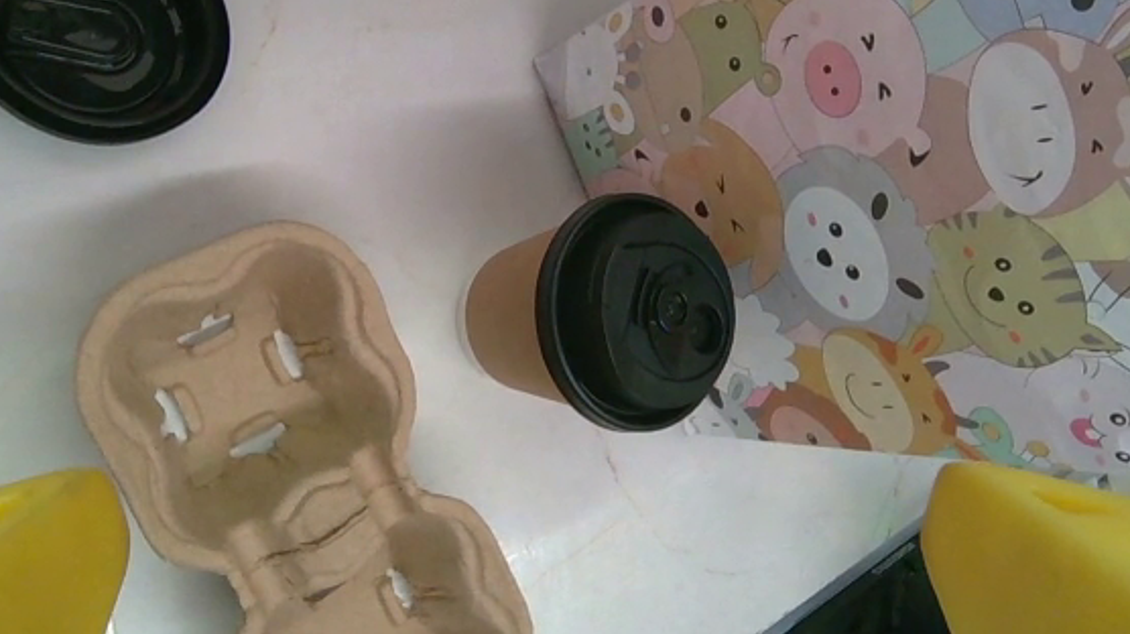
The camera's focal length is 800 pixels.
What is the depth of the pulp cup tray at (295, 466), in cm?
25.7
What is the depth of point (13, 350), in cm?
26.7
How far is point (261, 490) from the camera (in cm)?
27.7
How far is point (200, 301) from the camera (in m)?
0.27
